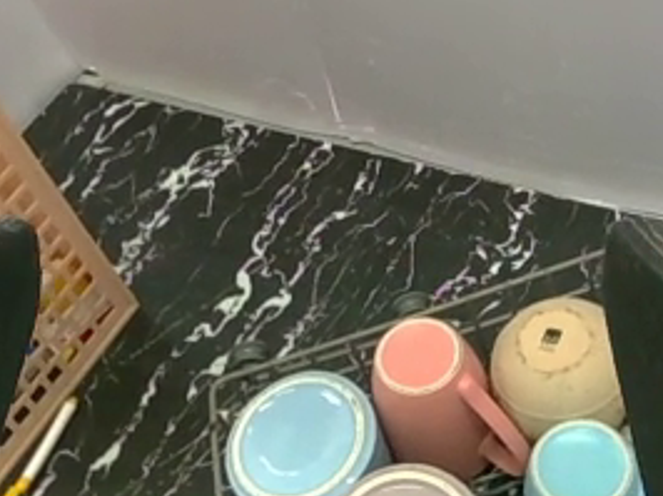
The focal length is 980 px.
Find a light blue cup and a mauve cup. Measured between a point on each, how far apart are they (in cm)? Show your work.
Light blue cup: at (305, 439), depth ≈ 62.9 cm
Mauve cup: at (442, 419), depth ≈ 62.3 cm
Gap in the image plane ≈ 8.9 cm
Depth gap = 62.9 − 62.3 = 0.6 cm
Straight-line distance = √(gap in the image plane² + depth gap²) = √(8.9² + 0.6²) = 8.9 cm
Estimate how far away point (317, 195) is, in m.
0.92
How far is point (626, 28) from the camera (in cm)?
72.0
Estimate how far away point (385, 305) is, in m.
0.81
